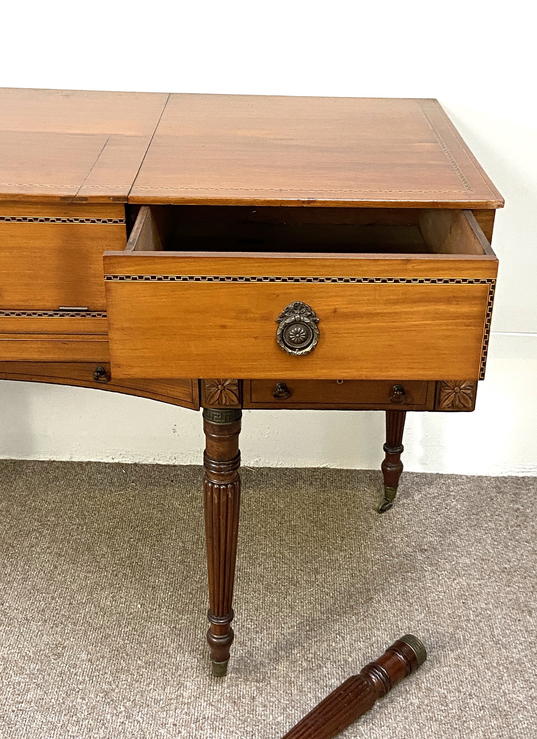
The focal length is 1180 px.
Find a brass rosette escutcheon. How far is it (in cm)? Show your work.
Position in the image: (297, 329)
Edges: (297, 300), (297, 355)
Apparent size = 355 - 300 = 55 px
Actual size: about 8.3 cm
Distance = focal length * actual size / apparent size = 1180 * 8.3 / 55 = 178.1 cm
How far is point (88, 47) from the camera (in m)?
2.503
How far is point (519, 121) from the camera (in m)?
2.531
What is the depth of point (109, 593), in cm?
249.4
